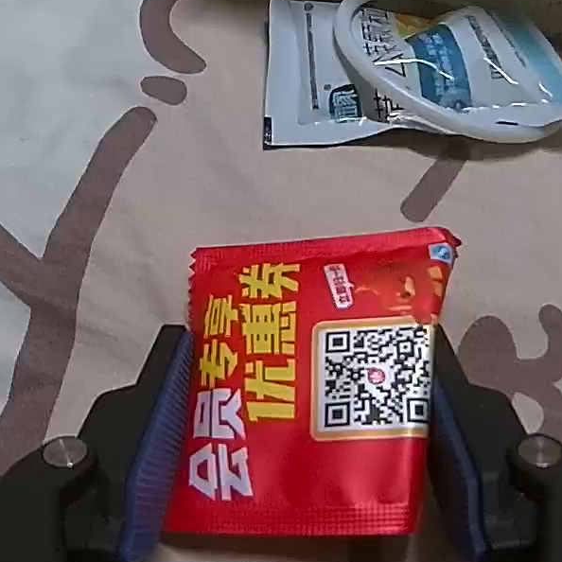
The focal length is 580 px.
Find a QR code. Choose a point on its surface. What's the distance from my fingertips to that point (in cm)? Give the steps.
Where the fingertips would meet: pixel (295, 347), depth ≈ 13.1 cm
QR code: pixel (373, 373), depth ≈ 9.8 cm
Ahead = object depth − fingertip depth = 9.8 − 13.1 = -3.3 cm
Right of the fingertips ≈ 1.4 cm
Down from the fingertips ≈ -0.4 cm
Total distance = √(ahead² + right² + down²) = √((-3.3)² + 1.4² + (-0.4)²) = 3.6 cm
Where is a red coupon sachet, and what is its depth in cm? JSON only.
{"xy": [314, 334], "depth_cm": 10.6}
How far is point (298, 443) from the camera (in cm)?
9.4
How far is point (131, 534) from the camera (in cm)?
6.5
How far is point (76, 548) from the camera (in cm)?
6.1
